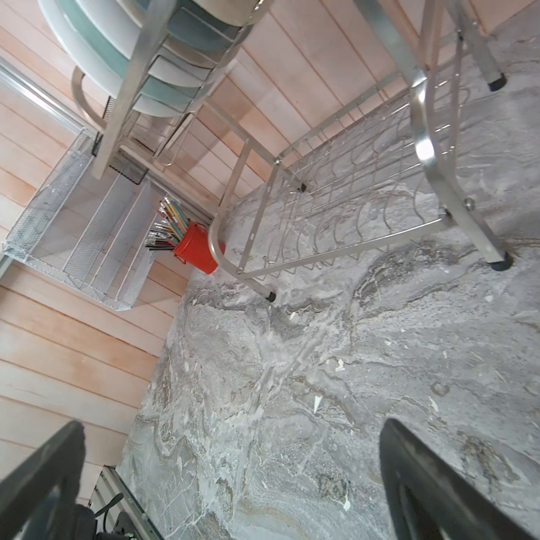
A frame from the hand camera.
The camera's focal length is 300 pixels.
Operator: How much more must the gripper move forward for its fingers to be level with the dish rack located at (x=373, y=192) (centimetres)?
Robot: Looks like 37.8 centimetres.
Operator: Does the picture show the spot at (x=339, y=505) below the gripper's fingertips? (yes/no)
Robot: Yes.
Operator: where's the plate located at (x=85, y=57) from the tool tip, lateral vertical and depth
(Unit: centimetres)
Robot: 12.2 centimetres left, 12.0 centimetres up and 25.0 centimetres forward in the hand's frame.
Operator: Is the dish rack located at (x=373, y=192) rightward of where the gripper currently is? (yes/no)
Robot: Yes
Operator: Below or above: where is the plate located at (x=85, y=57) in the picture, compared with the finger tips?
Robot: The plate located at (x=85, y=57) appears above the finger tips in the picture.
